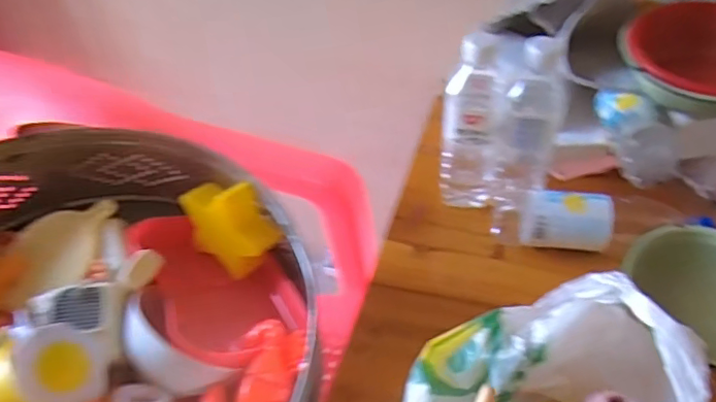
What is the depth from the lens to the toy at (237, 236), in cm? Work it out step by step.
Opposite edges: (201, 184), (254, 271)
Physical size across the view ≈ 9.9 cm
Size in the image = sqrt((254 - 201)^2 + (271 - 184)^2) = 102 px
Focal length ≈ 570 px
Depth = focal length * physical size / size in the image = 570 * 9.9 / 102 = 55.3 cm
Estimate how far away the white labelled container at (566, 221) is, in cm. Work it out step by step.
Opposite edges: (522, 216), (614, 223)
Physical size across the view ≈ 10.5 cm
Size in the image = sqrt((614 - 522)^2 + (223 - 216)^2) = 92 px
Depth = focal length * physical size / size in the image = 570 * 10.5 / 92 = 65.1 cm
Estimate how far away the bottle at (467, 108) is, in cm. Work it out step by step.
Opposite edges: (476, 31), (462, 208)
Physical size across the view ≈ 19.8 cm
Size in the image = sqrt((476 - 462)^2 + (208 - 31)^2) = 178 px
Depth = focal length * physical size / size in the image = 570 * 19.8 / 178 = 63.4 cm
